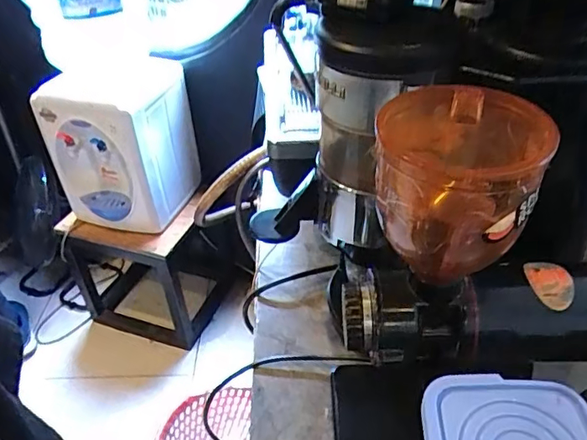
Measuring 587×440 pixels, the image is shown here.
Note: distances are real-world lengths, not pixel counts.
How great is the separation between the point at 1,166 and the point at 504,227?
183.9cm

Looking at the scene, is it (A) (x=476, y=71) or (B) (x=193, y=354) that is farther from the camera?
(B) (x=193, y=354)

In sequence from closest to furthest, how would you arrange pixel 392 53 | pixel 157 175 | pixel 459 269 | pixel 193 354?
pixel 459 269, pixel 392 53, pixel 157 175, pixel 193 354

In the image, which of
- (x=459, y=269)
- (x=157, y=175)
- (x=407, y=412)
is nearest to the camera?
(x=459, y=269)

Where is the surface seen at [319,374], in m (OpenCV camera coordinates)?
(0.030, 0.176, 0.575)

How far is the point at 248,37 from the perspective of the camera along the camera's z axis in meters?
1.149

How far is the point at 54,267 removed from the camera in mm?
1845

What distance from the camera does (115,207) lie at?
4.732 ft

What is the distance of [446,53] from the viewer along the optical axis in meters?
0.381

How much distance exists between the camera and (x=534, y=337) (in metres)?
0.396

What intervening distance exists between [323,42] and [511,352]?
0.288 m

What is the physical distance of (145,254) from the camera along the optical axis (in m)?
1.450

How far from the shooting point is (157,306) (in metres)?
1.779

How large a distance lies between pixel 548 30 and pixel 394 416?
0.384 metres

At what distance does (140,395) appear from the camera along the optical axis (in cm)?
163.1

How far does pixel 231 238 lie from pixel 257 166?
3.078 feet

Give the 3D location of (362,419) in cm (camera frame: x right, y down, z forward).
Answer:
(7.2, 20.6, 52.5)

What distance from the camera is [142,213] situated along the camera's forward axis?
1.434 m

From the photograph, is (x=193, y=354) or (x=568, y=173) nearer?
(x=568, y=173)

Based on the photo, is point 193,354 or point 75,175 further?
point 193,354

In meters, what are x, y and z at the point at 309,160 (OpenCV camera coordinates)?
(0.019, -0.071, 0.608)

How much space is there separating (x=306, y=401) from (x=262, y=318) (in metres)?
0.132

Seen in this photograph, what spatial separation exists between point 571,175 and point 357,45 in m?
0.222
